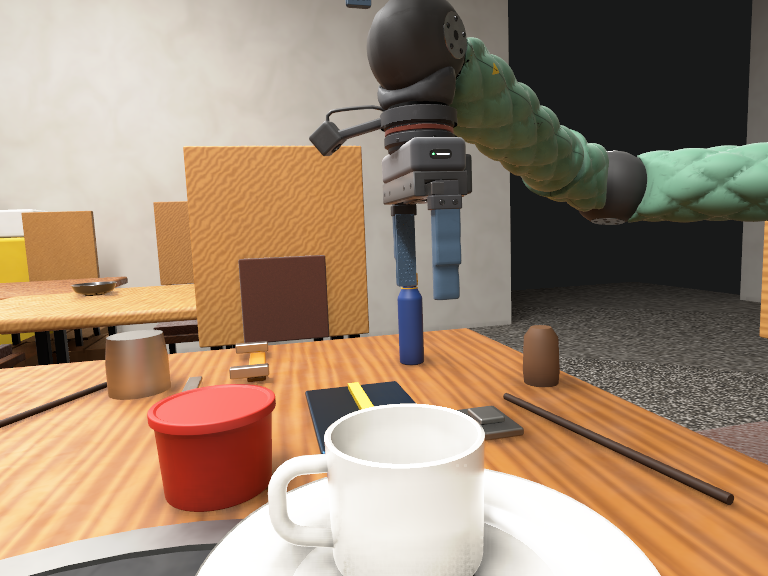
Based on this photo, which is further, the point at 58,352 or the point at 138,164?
the point at 138,164

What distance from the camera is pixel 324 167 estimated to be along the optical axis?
4.255ft

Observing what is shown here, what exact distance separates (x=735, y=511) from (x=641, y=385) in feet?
9.763

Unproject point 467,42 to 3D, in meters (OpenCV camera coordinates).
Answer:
(0.075, -0.220, 0.450)

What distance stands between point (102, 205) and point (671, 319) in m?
5.371

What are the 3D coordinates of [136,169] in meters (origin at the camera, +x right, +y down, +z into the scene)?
(-2.055, -0.984, 4.177)

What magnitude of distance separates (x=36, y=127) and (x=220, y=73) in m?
1.497

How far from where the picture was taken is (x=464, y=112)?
485mm

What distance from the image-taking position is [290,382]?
81.1 centimetres

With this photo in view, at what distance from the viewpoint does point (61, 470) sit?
1.735 feet

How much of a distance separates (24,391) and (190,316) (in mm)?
941

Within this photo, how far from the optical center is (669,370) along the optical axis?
10.967 feet

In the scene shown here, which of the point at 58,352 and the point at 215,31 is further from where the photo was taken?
the point at 215,31

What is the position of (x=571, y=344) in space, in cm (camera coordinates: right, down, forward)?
(155.3, 46.8, 416.6)

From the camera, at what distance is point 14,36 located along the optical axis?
3.885m

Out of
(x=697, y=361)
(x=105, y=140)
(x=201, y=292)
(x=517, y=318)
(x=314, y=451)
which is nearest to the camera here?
(x=314, y=451)

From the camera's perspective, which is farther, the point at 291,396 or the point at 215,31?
the point at 215,31

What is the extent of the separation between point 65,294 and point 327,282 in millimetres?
1673

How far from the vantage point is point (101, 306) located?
1855 mm

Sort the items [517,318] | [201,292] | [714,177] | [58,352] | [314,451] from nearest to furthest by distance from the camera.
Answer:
[314,451], [714,177], [201,292], [58,352], [517,318]

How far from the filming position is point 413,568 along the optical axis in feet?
0.903

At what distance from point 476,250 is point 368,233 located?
43.19 inches

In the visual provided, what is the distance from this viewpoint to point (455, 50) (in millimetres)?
425
